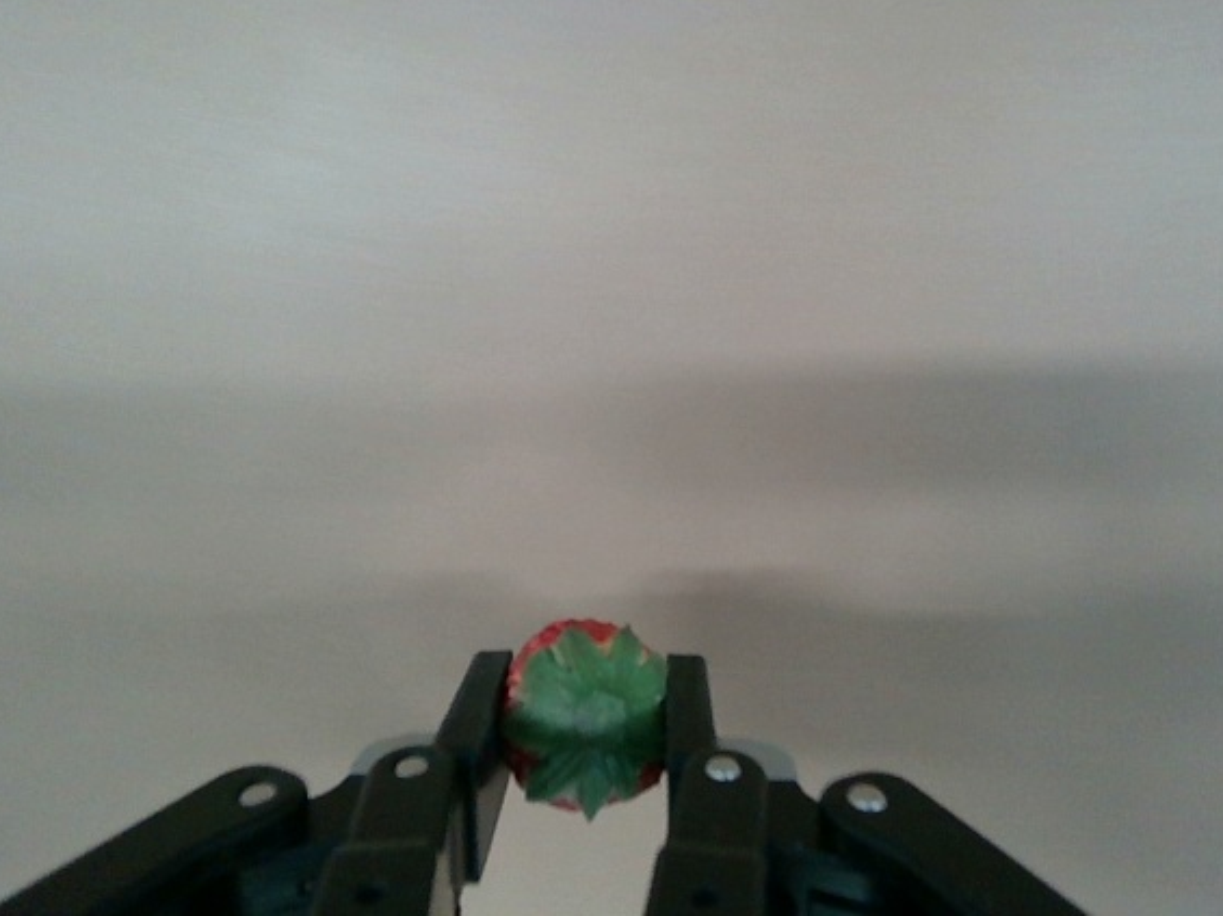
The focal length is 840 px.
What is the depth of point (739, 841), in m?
0.10
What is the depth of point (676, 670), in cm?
14.9
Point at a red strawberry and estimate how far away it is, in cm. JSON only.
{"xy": [587, 687], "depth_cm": 13.6}
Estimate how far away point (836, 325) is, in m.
0.20
